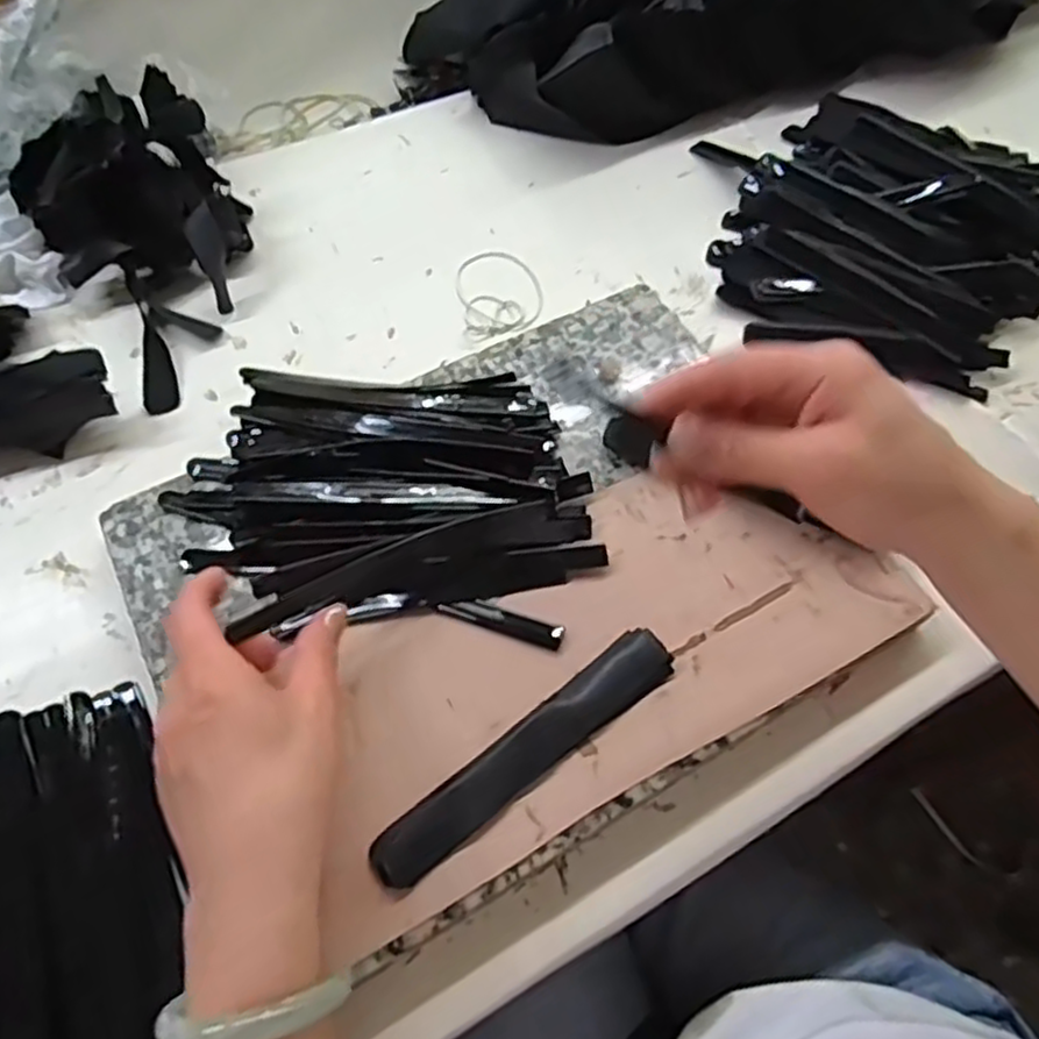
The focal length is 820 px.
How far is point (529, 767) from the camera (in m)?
0.39
